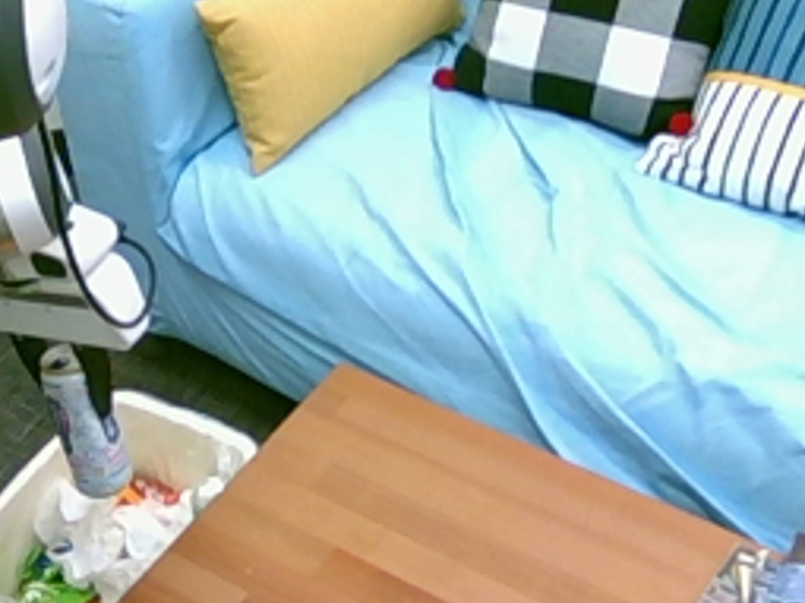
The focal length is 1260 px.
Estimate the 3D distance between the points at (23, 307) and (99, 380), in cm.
9.6
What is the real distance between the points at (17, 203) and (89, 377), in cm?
25.2
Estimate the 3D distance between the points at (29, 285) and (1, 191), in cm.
16.7
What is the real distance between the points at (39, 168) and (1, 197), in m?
0.034
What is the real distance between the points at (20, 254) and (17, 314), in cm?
17.3
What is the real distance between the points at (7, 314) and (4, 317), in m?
0.007
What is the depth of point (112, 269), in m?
1.027
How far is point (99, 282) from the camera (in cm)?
101.6
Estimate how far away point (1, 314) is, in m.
1.100
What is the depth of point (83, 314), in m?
1.048
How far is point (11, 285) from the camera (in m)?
1.045
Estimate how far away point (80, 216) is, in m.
1.031
